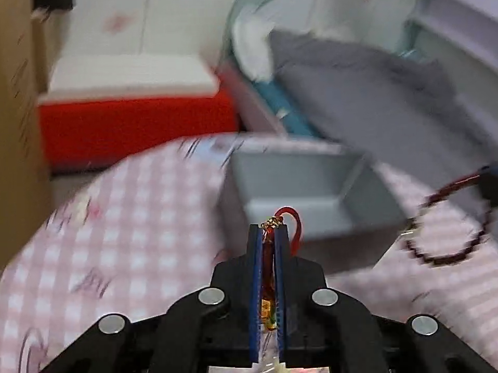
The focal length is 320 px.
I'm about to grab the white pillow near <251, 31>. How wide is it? 154 mm
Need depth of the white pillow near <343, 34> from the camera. 1613 mm
